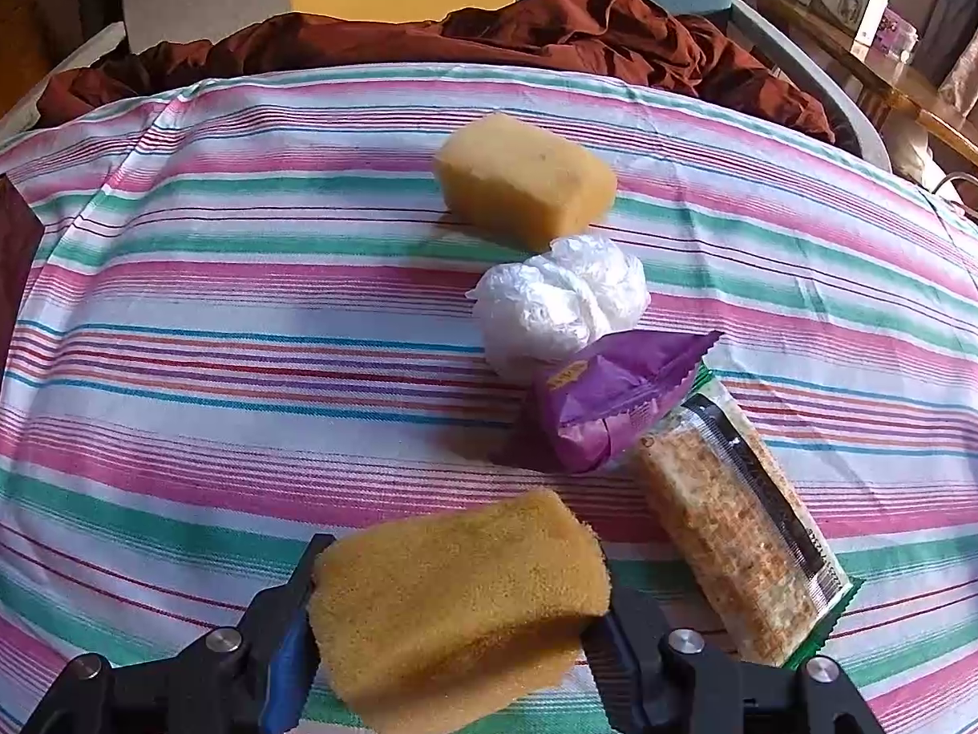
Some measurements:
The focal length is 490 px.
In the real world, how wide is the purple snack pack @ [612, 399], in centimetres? approx. 2.9cm
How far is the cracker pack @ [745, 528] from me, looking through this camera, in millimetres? approx. 134mm
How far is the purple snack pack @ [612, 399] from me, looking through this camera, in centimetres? approx. 12.1cm
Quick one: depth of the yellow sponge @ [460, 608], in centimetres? approx. 9.1cm
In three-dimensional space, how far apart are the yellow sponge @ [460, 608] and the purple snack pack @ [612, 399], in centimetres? approx. 6.4cm
